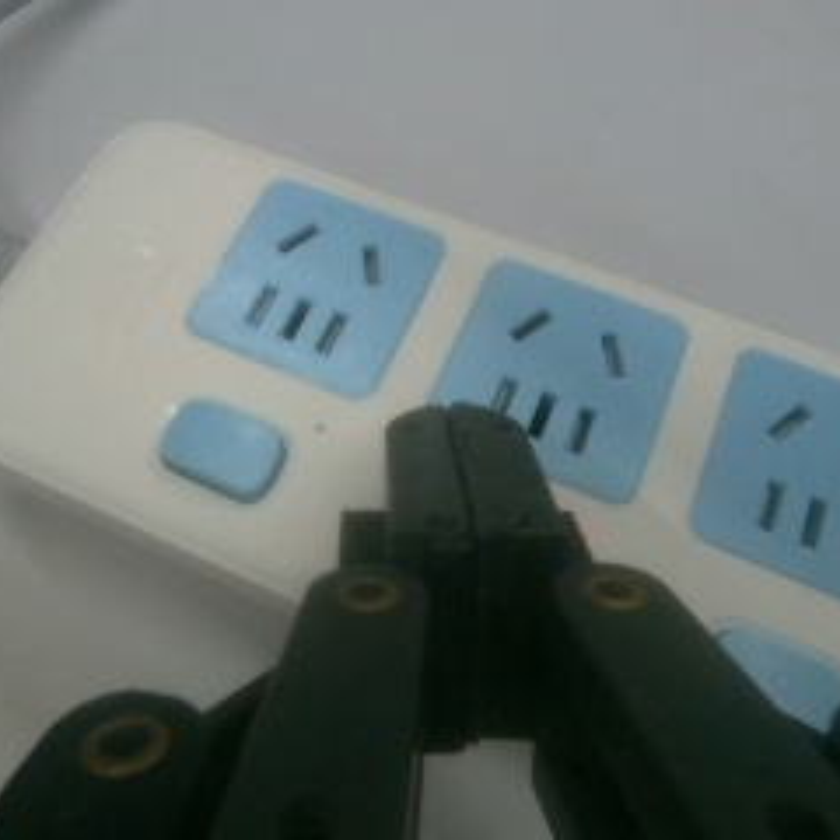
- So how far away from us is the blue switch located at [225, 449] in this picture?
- It's about 115 mm away.
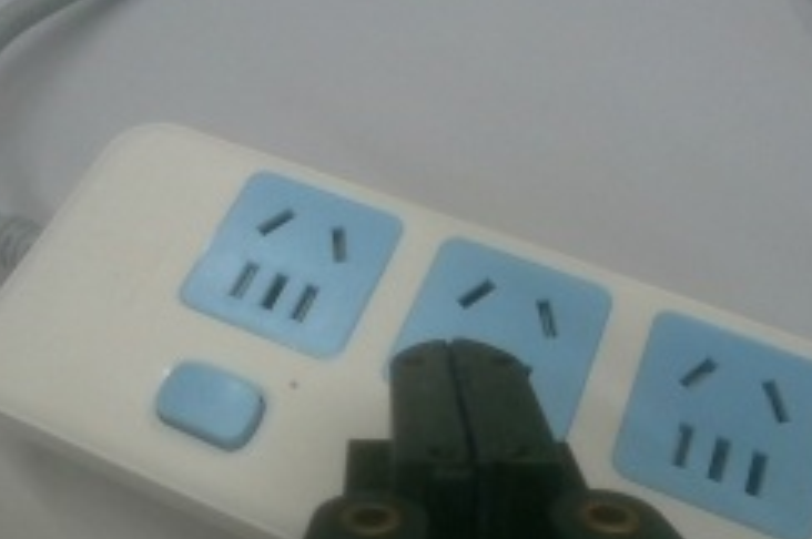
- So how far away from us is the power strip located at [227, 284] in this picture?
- It's about 139 mm away.
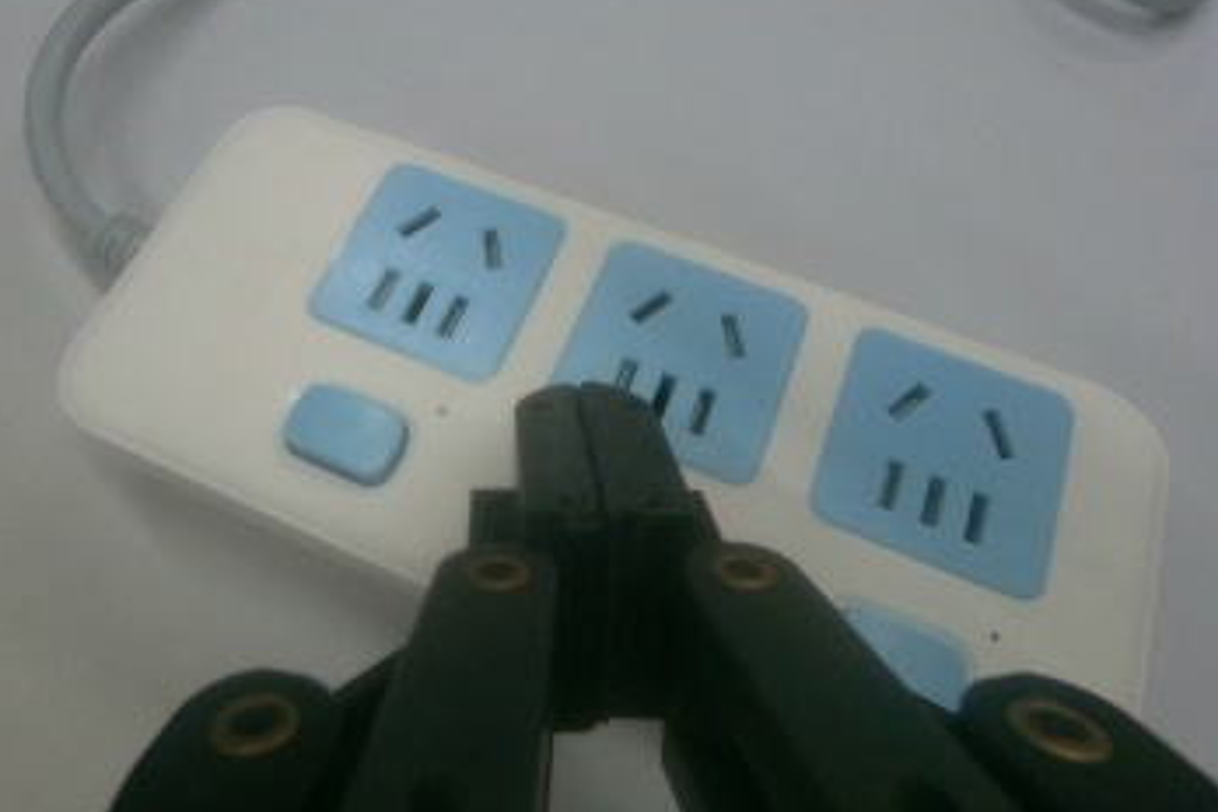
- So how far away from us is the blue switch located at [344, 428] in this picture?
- It's about 116 mm away.
